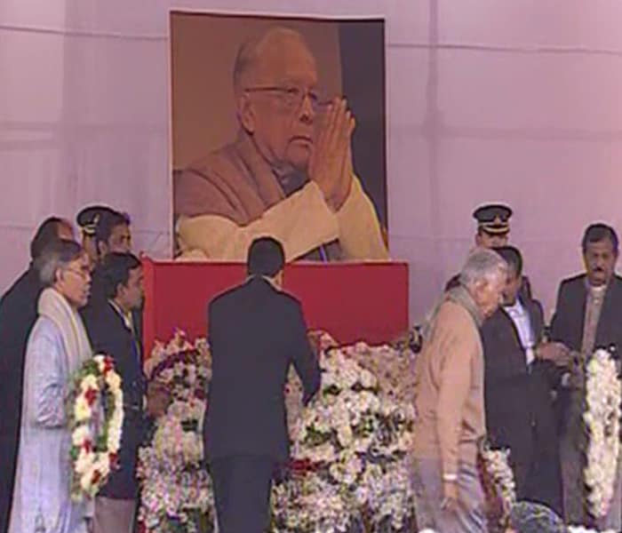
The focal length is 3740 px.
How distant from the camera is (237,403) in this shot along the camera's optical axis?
590 inches

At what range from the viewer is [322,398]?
15.7 meters

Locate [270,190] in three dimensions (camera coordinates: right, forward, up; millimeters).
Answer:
(-219, 20304, 412)

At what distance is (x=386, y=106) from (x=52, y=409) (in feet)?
23.6

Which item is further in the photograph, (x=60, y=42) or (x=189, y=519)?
(x=60, y=42)

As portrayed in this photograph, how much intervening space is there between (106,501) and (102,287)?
0.94 metres

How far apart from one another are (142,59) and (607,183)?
9.61 feet

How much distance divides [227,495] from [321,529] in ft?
2.38

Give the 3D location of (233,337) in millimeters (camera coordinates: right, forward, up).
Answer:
(-311, 14963, -282)

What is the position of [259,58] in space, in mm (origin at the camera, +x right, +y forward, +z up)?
(-283, 20400, 1135)

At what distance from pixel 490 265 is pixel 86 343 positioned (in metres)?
1.56

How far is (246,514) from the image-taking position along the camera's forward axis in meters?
15.1

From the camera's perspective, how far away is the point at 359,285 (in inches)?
762

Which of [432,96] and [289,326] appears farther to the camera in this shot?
[432,96]

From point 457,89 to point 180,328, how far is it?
3661 mm

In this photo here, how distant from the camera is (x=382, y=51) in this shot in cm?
2065

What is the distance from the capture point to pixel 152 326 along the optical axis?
57.4 ft

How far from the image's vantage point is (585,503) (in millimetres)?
15732

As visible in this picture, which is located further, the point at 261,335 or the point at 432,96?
the point at 432,96

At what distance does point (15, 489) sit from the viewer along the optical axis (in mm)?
14140

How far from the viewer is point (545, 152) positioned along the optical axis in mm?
20921
